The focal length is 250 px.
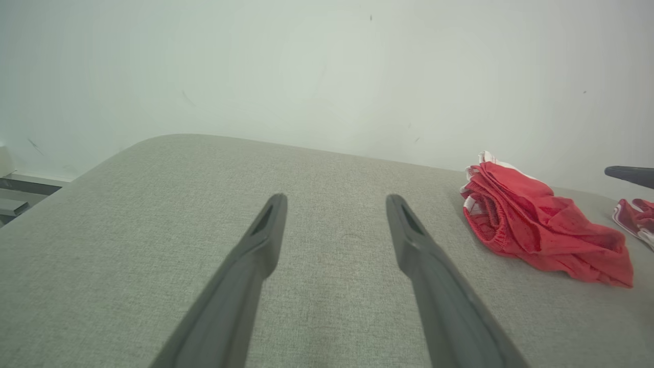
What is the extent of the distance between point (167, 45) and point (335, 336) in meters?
0.662

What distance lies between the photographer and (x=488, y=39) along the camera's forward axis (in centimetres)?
52.9

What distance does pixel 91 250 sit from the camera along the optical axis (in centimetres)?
21.4

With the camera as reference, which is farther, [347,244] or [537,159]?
[537,159]

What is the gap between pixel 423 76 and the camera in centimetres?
56.9

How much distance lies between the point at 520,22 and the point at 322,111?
18.71 inches

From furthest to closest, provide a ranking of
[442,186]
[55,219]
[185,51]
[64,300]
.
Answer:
[185,51] → [442,186] → [55,219] → [64,300]

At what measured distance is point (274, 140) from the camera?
64.0 cm

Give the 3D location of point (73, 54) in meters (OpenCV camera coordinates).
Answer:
(-0.588, -0.322, 0.527)

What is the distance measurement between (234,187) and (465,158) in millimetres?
621

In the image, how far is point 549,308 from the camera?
231 millimetres

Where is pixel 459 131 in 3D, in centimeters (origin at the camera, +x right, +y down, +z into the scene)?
(34.0, -16.4, 63.6)

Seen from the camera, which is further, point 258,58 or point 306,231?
point 258,58

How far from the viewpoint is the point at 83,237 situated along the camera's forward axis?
22.4 cm

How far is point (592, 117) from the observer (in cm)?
61.5

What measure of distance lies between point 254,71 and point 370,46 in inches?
10.48

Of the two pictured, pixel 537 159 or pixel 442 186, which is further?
pixel 537 159

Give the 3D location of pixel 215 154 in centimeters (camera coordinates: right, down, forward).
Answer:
(-17.9, -6.3, 39.0)

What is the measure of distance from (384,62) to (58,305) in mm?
634

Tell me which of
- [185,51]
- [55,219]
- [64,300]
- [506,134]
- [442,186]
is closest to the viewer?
[64,300]

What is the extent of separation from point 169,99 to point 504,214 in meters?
0.709

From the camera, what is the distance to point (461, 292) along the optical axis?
2.54 inches

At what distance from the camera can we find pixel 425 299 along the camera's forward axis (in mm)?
74
